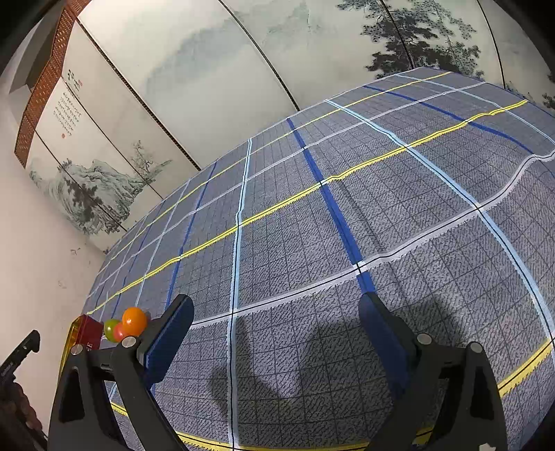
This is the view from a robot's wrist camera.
measured distance pixel (156, 96) to pixel (182, 406) (millimetres) ... 963
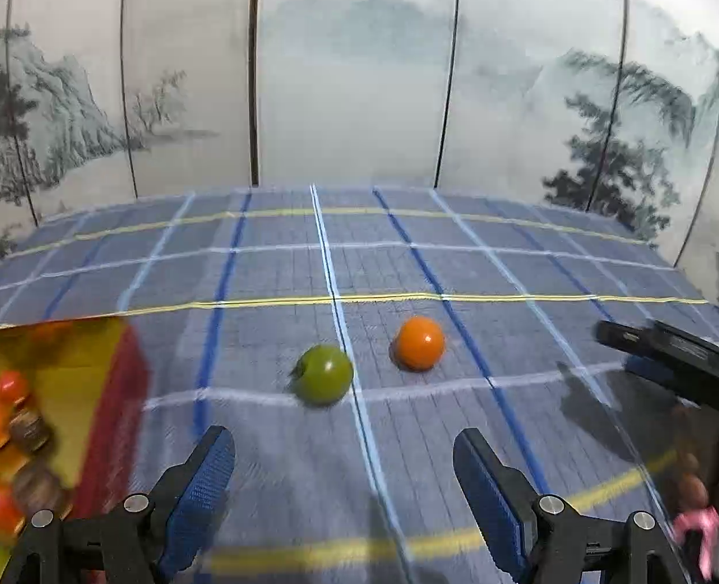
measured distance pixel (212, 569) to pixel (481, 265) (millimetres) ... 400
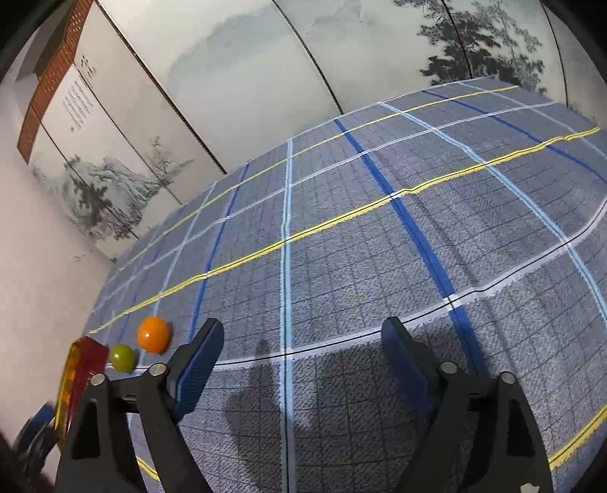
measured distance pixel (322, 287) to pixel (194, 421) (millimetres) ... 146
